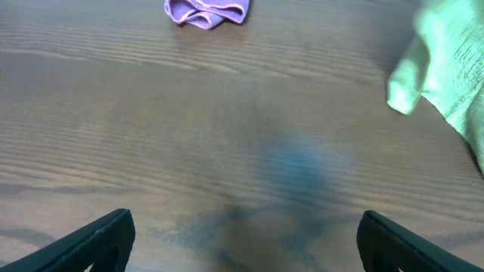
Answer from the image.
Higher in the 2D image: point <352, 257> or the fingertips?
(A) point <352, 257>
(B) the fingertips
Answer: B
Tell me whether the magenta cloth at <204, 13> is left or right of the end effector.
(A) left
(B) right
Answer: A
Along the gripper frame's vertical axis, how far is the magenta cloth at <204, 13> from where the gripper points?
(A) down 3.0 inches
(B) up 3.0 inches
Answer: B
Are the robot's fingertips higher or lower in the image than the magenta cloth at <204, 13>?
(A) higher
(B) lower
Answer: B
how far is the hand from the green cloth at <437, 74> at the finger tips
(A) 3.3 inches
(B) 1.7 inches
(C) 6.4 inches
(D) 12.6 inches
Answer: D
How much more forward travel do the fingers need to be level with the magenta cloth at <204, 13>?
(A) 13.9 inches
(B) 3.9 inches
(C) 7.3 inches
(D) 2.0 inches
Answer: A
